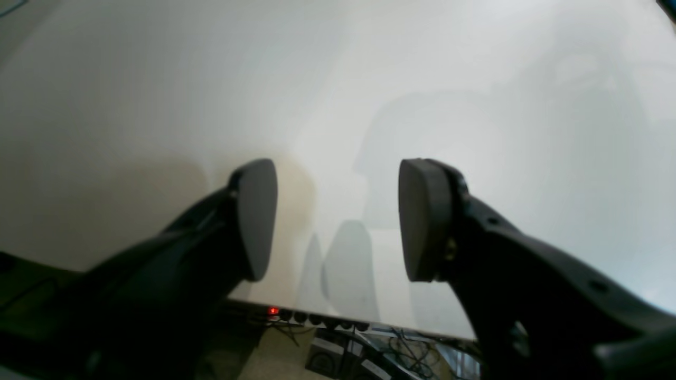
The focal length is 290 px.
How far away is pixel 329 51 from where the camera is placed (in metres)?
0.177

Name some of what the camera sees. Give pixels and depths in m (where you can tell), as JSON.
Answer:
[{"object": "bare table", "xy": [159, 79], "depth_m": 0.183}, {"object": "power strip", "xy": [317, 317]}]

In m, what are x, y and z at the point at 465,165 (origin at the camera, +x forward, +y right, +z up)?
(0.153, 0.065, 0.014)

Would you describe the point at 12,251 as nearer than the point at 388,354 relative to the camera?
Yes

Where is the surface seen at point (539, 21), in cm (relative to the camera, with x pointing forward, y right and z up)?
(17.0, 11.8, 10.3)

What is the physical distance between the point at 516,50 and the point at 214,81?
183 millimetres

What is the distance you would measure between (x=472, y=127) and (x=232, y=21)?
0.548 ft

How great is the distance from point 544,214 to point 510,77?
79mm

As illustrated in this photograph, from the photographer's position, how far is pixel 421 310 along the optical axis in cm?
13.9

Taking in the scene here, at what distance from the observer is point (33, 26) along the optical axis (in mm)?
208

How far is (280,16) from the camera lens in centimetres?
18.6

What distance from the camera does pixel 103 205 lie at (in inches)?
6.47

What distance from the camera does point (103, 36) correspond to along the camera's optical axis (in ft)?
0.648

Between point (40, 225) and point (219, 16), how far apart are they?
16.8 cm

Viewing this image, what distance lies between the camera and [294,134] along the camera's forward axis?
16.5 centimetres

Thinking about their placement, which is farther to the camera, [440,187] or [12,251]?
[12,251]

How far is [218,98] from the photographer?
175 mm

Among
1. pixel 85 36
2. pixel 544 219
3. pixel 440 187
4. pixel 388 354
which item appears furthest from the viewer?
pixel 388 354
